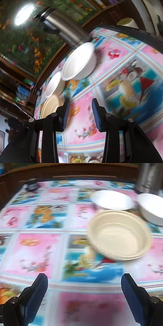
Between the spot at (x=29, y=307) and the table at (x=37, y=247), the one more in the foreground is the spot at (x=29, y=307).
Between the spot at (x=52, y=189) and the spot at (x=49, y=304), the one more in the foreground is the spot at (x=49, y=304).
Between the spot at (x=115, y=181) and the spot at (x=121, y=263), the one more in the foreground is the spot at (x=121, y=263).
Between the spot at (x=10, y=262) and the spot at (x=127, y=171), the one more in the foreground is the spot at (x=10, y=262).
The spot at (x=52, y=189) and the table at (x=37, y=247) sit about 33.1 centimetres from each other.
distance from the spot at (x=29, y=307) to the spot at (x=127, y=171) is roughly 134.1 centimetres
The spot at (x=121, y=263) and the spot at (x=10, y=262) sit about 24.8 centimetres from each other.
